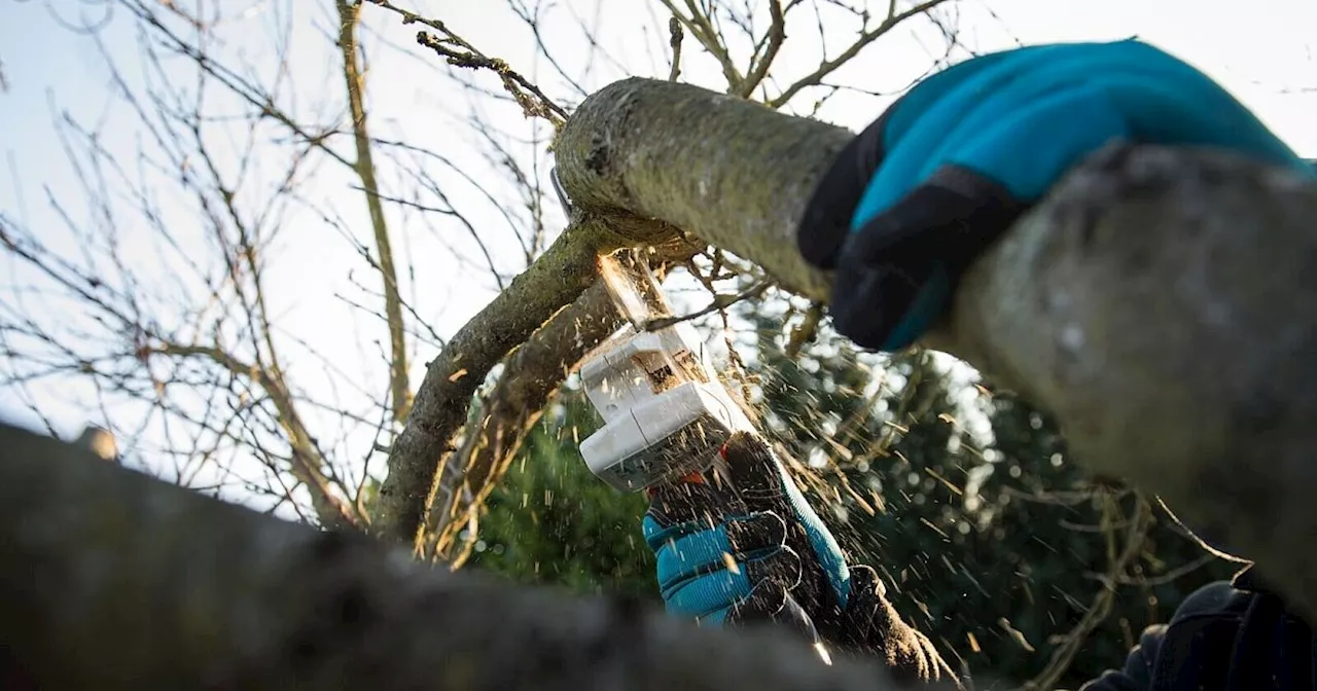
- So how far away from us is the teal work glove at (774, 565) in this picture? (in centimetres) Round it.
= 85
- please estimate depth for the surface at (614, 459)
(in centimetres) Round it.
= 85
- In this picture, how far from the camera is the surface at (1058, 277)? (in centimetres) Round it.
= 41
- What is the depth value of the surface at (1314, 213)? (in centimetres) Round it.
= 39
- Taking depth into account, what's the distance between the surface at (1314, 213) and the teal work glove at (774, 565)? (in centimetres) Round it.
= 51
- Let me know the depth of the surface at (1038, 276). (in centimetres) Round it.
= 41
